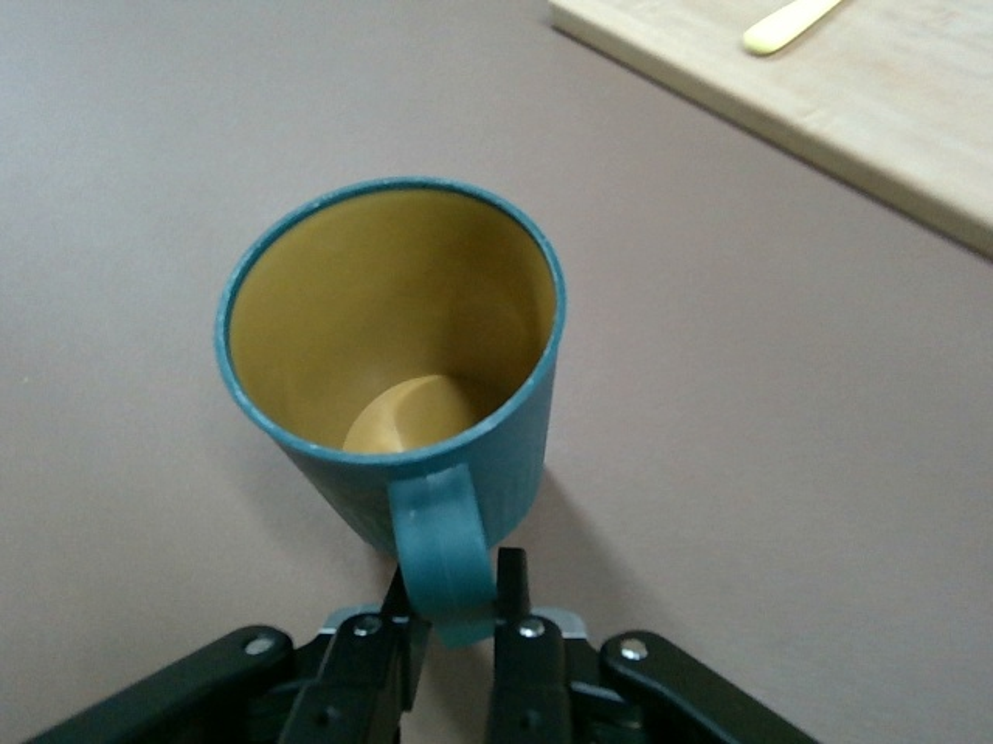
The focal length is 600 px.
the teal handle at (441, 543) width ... 0.7 inches
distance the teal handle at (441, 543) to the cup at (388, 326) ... 3.9 inches
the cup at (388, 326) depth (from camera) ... 7.9 inches
